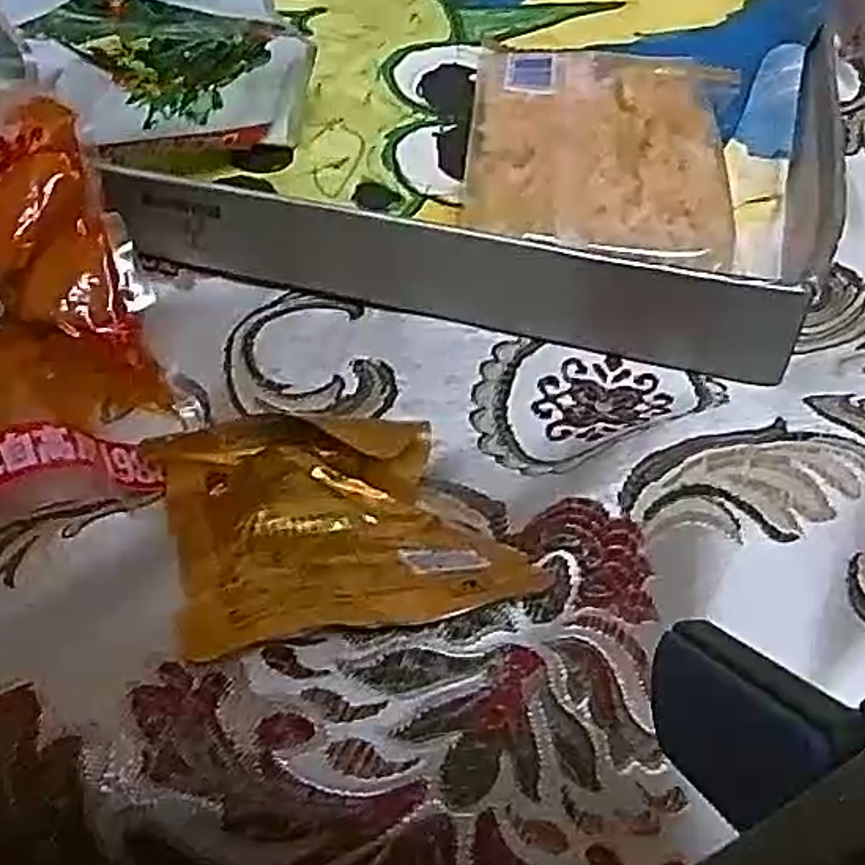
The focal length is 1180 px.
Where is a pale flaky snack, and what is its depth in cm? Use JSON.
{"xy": [599, 167], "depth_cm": 32.3}
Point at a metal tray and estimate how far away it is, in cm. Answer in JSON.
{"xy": [416, 287], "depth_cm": 30.5}
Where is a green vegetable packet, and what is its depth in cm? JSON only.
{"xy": [164, 40], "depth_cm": 32.4}
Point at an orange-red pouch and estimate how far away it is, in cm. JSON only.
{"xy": [44, 287], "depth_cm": 28.3}
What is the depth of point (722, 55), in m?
0.383
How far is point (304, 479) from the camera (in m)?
0.228
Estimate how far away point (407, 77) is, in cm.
39.2
